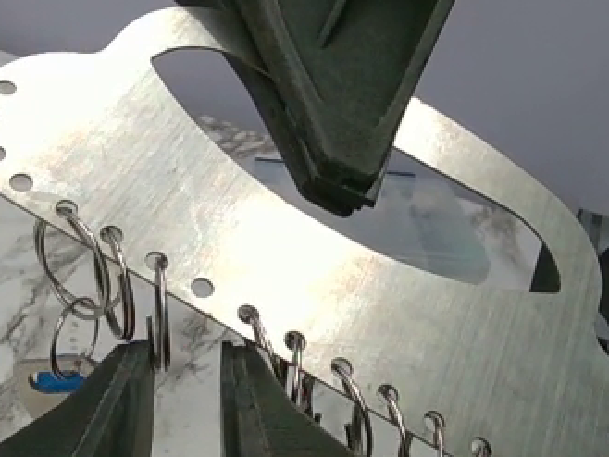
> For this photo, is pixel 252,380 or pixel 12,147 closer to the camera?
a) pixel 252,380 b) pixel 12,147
a
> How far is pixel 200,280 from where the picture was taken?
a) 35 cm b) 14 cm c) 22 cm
b
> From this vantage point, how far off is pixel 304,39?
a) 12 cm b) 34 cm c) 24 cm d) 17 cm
d
